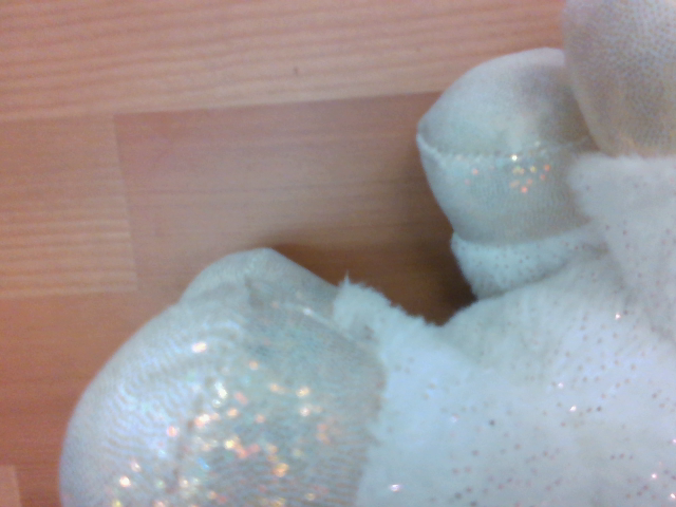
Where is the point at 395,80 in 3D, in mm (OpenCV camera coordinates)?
(11, -33, 125)

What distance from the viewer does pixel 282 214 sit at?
0.439 feet

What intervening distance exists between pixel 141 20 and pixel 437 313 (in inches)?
3.29

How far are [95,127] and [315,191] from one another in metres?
0.047

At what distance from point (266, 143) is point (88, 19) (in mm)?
41

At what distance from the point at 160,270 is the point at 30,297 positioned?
0.029 metres

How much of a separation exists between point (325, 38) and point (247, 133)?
0.024 metres

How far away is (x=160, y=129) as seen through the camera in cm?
13.1

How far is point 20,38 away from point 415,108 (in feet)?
0.262

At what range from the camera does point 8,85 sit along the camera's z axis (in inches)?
5.14

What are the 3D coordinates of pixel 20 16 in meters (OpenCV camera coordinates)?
(-0.063, -0.046, 0.128)

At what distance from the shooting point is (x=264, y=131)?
129mm

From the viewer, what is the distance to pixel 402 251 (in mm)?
134

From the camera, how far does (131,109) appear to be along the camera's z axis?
130 millimetres

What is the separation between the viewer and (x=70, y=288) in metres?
0.138

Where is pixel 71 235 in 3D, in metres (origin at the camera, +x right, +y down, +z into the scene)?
(-0.056, -0.003, 0.136)

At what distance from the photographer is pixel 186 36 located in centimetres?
12.5

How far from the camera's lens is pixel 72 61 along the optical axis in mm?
129
